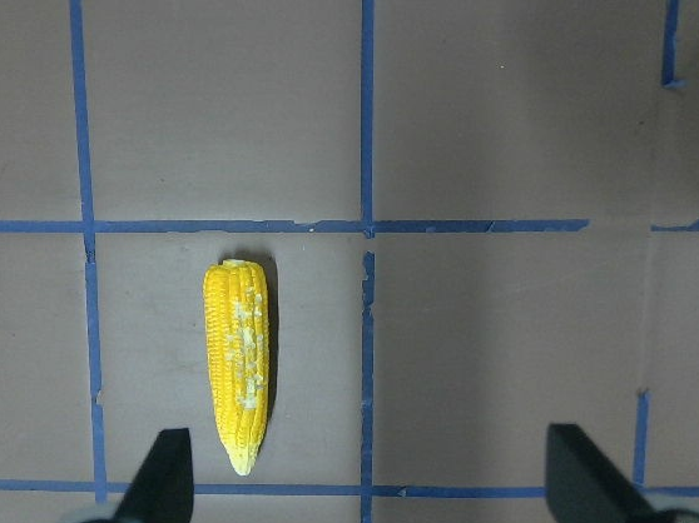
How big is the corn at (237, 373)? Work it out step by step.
Physical size ≈ 18.2 cm
Opposite edges: (234, 260), (241, 474)
Size in the image = sqrt((241 - 234)^2 + (474 - 260)^2) = 214 px
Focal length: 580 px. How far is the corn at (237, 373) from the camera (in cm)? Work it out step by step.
Depth = focal length * physical size / size in the image = 580 * 18.2 / 214 = 49.3 cm
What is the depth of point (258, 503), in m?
0.526
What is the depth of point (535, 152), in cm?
48.1
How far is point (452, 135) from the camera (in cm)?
48.1
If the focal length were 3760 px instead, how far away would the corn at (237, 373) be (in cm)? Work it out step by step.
Depth = focal length * physical size / size in the image = 3760 * 18.2 / 214 = 319.8 cm
